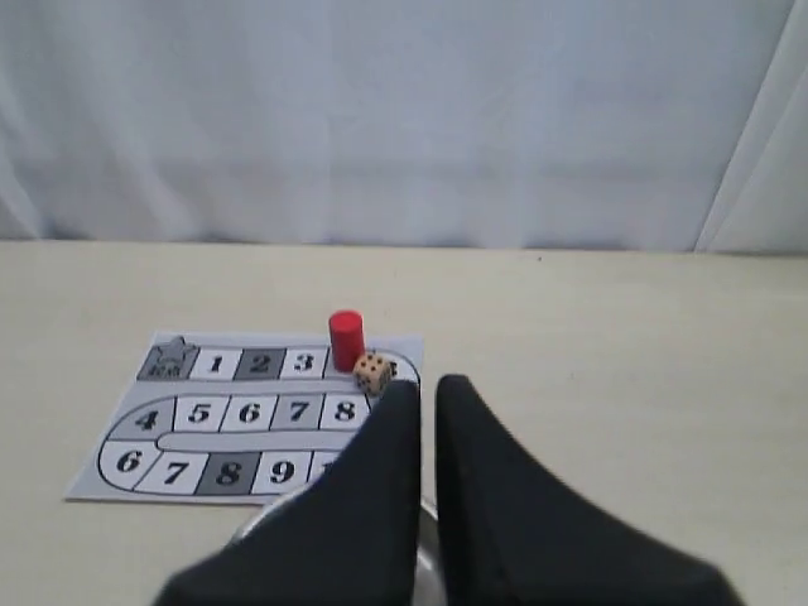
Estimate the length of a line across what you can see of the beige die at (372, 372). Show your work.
Actual span ≈ 3.7 cm
Edge pixels: (360, 387), (384, 358)
Span in the image = sqrt((384 - 360)^2 + (387 - 358)^2) = 38 px
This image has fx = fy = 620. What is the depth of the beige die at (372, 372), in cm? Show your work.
Distance from the camera = focal length * actual span / span in the image = 620 * 3.7 / 38 = 60.4 cm
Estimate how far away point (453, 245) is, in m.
0.831
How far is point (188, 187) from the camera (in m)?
0.803
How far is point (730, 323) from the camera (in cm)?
69.3
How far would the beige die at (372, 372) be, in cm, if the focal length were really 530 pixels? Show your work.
Distance from the camera = focal length * actual span / span in the image = 530 * 3.7 / 38 = 51.6 cm
